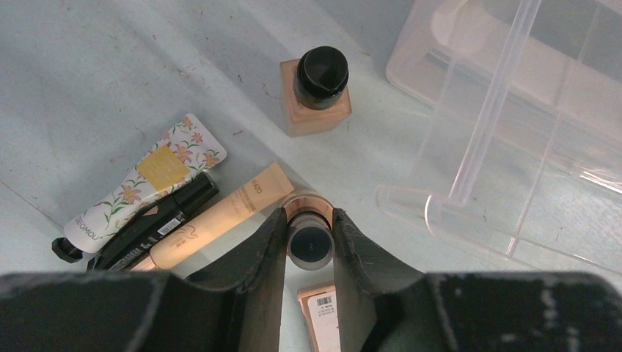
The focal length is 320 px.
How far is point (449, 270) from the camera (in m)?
0.232
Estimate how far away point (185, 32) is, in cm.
21.2
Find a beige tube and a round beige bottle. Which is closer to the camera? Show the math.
Beige tube: at (220, 220), depth ≈ 20.0 cm
Round beige bottle: at (309, 243), depth ≈ 12.8 cm
Compare the depths: 12.8 < 20.0
Closer: round beige bottle
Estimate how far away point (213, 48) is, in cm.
21.3
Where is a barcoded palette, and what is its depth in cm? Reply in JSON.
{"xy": [320, 323], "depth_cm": 21.2}
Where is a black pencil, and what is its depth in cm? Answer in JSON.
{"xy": [150, 222], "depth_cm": 19.5}
